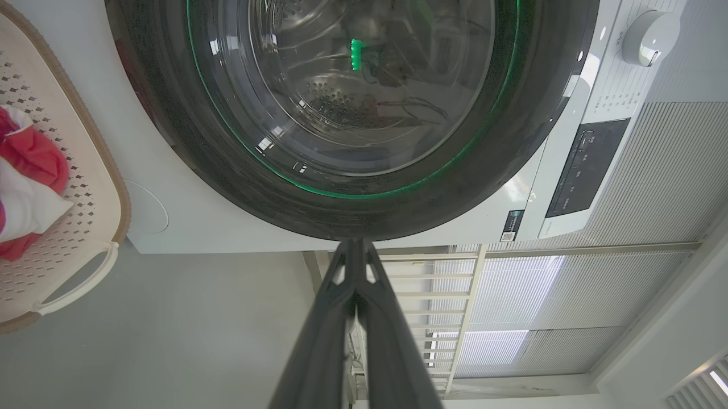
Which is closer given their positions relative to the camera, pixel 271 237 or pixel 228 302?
pixel 271 237

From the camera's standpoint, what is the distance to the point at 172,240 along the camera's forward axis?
0.50m

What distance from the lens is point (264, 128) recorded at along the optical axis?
0.39 m

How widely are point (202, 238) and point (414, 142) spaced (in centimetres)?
39.8

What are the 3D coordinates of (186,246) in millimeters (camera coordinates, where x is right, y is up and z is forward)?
(-328, -53, 500)

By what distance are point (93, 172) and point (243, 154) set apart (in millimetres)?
193

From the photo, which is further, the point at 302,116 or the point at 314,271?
the point at 314,271

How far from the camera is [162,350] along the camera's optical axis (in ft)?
2.00

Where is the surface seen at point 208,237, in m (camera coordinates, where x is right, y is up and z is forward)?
(-0.276, -0.035, 0.481)

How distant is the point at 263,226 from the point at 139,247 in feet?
0.93

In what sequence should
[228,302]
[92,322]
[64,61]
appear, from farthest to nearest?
[228,302]
[92,322]
[64,61]

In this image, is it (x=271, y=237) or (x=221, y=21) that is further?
(x=271, y=237)

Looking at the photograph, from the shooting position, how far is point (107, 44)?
0.30 metres

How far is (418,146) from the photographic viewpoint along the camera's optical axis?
0.39m

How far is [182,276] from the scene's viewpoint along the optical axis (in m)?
0.67

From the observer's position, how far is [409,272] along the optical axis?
1.79m

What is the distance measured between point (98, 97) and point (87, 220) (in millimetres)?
163

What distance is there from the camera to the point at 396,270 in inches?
70.27

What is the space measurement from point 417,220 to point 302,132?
0.21m

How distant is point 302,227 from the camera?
42.0 centimetres

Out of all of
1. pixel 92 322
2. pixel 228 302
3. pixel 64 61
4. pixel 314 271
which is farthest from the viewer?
pixel 314 271

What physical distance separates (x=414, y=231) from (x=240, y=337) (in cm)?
85.7

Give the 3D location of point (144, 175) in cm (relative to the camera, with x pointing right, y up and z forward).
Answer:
(-34.8, 6.7, 42.3)
